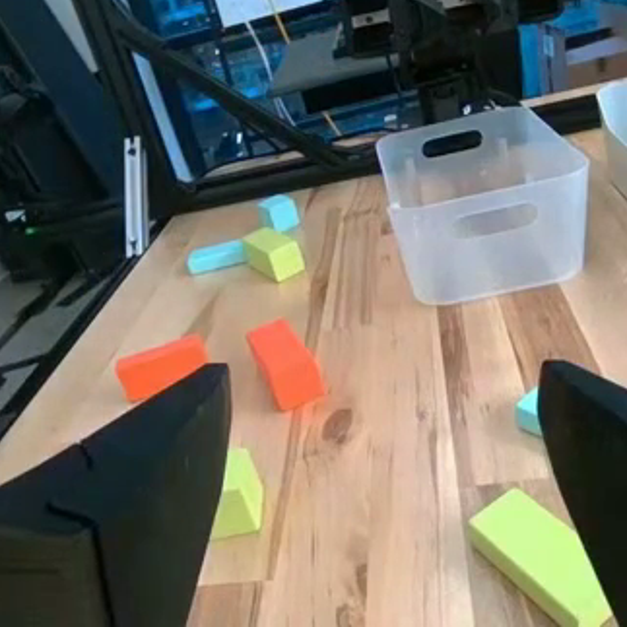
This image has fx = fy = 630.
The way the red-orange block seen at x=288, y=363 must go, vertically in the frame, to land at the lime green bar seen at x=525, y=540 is down.
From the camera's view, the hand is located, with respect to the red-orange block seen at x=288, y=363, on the right.
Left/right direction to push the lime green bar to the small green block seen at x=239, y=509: left.
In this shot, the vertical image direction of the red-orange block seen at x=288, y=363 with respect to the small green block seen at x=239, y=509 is up.
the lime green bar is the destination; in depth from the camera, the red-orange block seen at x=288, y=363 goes closer
